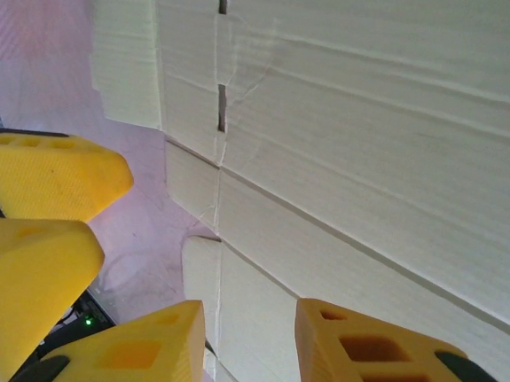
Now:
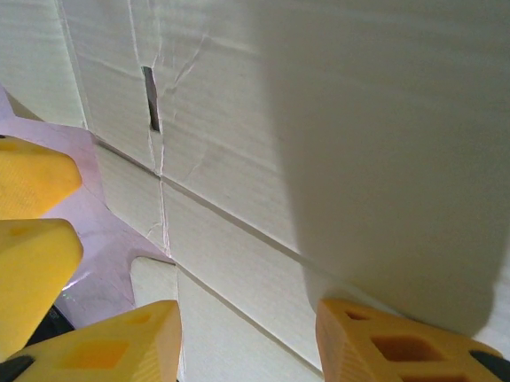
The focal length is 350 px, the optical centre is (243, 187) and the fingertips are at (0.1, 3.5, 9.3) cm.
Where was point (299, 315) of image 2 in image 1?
[320, 274]
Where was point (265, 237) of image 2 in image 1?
[299, 211]
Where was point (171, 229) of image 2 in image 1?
[222, 210]
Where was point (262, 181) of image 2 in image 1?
[301, 168]
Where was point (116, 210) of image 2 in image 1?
[176, 197]
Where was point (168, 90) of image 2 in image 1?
[235, 102]
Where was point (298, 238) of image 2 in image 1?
[324, 210]
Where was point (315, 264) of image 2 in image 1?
[336, 230]
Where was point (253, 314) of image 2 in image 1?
[285, 277]
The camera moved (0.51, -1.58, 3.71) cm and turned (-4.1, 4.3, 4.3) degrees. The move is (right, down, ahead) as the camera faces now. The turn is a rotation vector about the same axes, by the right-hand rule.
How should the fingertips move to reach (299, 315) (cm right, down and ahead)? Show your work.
Match in image 1: (320, 274)
Lens distortion: small
With the camera's turn undone = (320, 274) rotated by (4.1, -4.3, -4.3) degrees = (297, 242)
Shift in y = 242 - 315 = -73 px
Pixels from centre = 242 - 187 = 55 px
Depth = (focal length · move down - pixels from centre · move ahead) / shift = (350 · (-1.58) - 55 · 3.71) / (-73) = (-553 - 204.05) / (-73) = -757.05 / (-73) = 10.4 cm
Right of the camera = (x - centre x) · depth / focal length = (299 - 243) · 10.4 / 350 = 1.7 cm
Down from the camera = (y - centre y) · depth / focal length = (315 - 187) · 10.4 / 350 = 3.8 cm
Offset = (right, down, depth) - fingertips = (1.7, 3.8, 10.4) - (0.1, 3.5, 9.3) = (1.6, 0.3, 1.1) cm
Between the fingers? maybe
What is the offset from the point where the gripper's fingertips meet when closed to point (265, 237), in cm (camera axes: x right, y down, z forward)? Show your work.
Match in image 1: (299, 211)
Lens distortion: small
With the camera's turn undone = (299, 211) rotated by (4.1, -4.3, -4.3) degrees = (273, 183)
Shift in y = 183 - 237 = -54 px
Pixels from centre = 183 - 187 = -4 px
Depth = (focal length · move down - pixels from centre · move ahead) / shift = (350 · (-1.58) - (-4) · 3.71) / (-54) = (-553 - (-14.84)) / (-54) = -538.16 / (-54) = 10.0 cm
Right of the camera = (x - centre x) · depth / focal length = (265 - 243) · 10.0 / 350 = 0.6 cm
Down from the camera = (y - centre y) · depth / focal length = (237 - 187) · 10.0 / 350 = 1.4 cm
Offset = (right, down, depth) - fingertips = (0.6, 1.4, 10.0) - (0.1, 3.5, 9.3) = (0.5, -2.1, 0.7) cm
Between the fingers? no
